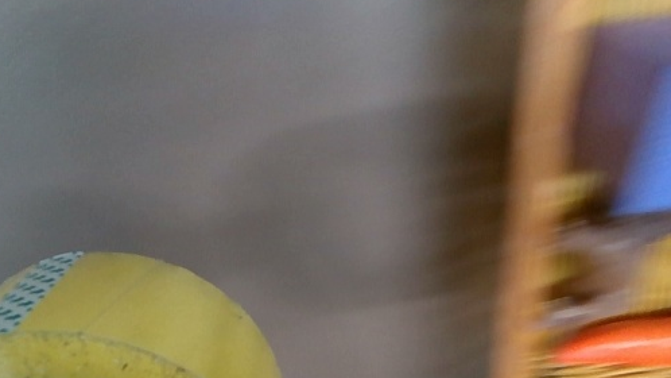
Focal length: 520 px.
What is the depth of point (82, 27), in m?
0.233
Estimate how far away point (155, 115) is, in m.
0.253
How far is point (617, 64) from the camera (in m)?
0.195
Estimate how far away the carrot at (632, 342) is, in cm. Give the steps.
True size ~ 2.9 cm
Opposite edges: (632, 318), (634, 367)
Size in the image = sqrt((634 - 632)**2 + (367 - 318)**2) = 49 px
Depth = focal length * true size / size in the image = 520 * 2.9 / 49 = 30.8 cm
